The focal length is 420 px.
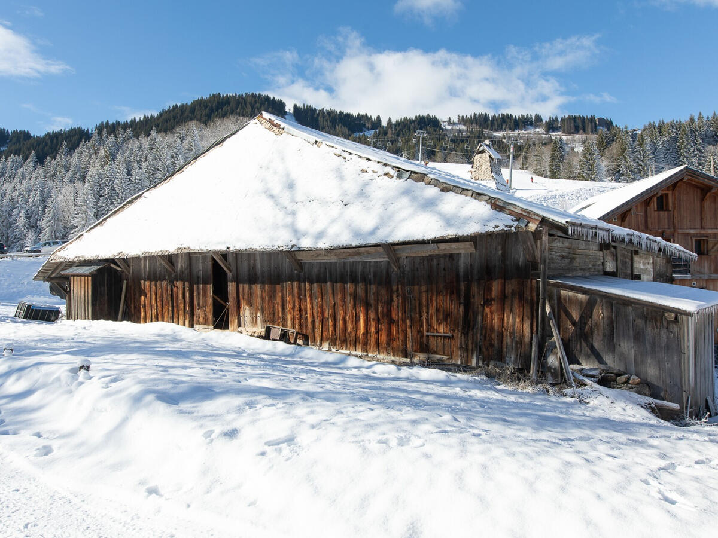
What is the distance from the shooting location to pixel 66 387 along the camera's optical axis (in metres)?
4.96

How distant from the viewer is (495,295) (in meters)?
7.71

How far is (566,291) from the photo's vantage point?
7.47 meters

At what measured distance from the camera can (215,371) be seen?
20.3 ft

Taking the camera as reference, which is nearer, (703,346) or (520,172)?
(703,346)

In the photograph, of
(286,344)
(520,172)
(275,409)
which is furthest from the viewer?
(520,172)

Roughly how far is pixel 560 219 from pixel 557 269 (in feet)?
6.59

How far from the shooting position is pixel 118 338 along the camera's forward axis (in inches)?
385

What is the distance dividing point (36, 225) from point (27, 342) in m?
71.8

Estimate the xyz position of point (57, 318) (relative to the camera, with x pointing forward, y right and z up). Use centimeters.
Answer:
(1650, -1177, -193)

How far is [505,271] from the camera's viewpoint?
25.0 feet

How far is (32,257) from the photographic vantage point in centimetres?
3931

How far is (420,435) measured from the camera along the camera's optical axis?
149 inches

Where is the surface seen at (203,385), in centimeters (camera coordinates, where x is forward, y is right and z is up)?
(503, -185, -139)

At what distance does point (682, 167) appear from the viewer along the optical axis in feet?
58.6

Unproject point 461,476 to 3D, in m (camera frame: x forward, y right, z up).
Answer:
(3.05, 0.74, -1.50)

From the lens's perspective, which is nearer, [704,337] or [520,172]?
[704,337]

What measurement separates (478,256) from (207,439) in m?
5.79

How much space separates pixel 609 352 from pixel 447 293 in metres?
2.90

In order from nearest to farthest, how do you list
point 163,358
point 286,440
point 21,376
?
1. point 286,440
2. point 21,376
3. point 163,358

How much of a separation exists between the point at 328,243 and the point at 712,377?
24.9 ft

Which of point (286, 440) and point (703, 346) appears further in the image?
point (703, 346)

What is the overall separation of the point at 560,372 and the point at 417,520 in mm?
5282
